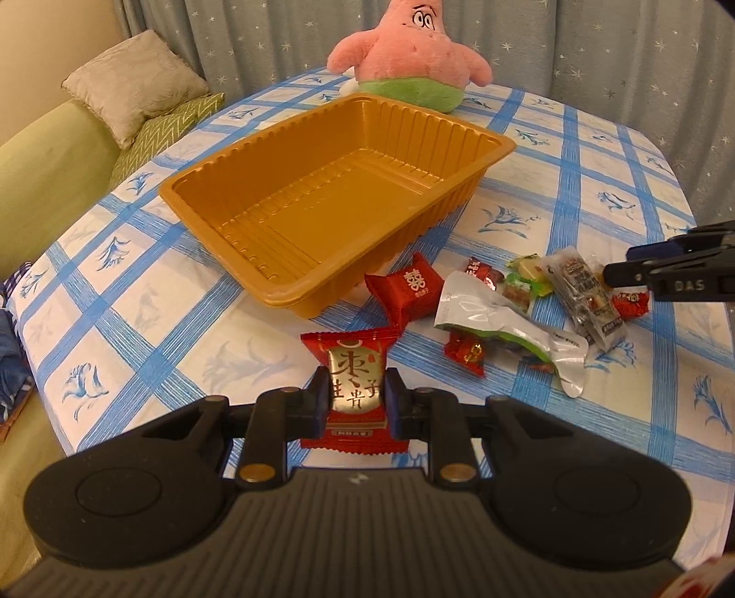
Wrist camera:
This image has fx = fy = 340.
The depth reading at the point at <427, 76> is 15.3 inches.
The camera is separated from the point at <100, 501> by 1.6 inches.
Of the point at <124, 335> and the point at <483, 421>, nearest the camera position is the point at <483, 421>.
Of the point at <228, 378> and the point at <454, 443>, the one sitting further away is the point at <228, 378>.
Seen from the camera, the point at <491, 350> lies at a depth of 8.5 inches.
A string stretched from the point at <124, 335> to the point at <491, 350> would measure 11.4 inches.
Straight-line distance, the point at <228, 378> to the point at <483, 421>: 7.1 inches.
